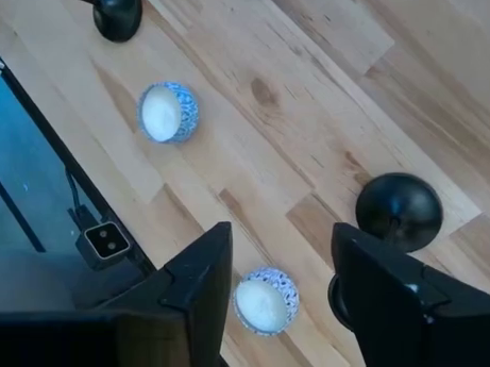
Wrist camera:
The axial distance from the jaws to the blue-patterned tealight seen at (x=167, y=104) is 26 cm.
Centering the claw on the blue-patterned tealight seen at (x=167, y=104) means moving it 10 cm left and 0 cm up.
